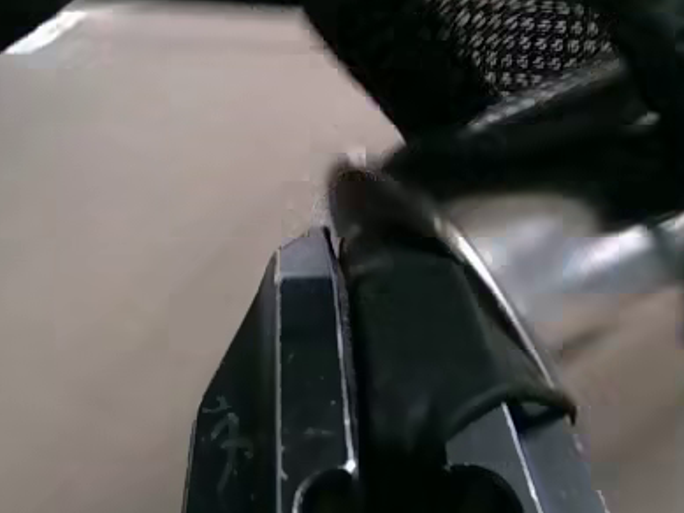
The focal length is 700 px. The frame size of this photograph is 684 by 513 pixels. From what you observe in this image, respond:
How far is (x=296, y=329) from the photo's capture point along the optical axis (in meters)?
0.065

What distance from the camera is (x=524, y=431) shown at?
6.2cm

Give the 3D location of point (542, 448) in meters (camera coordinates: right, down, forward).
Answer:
(0.017, 0.016, 0.061)

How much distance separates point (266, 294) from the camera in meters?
0.070

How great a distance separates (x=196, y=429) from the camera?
6.1 centimetres

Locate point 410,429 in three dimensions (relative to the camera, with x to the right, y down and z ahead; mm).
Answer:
(6, 15, 60)

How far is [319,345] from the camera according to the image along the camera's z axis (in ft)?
0.211

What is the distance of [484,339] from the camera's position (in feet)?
0.214

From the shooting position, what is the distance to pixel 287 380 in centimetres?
6.2

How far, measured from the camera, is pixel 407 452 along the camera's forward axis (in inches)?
2.38

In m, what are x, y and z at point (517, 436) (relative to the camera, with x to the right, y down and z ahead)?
(0.015, 0.015, 0.061)

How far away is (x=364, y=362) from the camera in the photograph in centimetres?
6.5
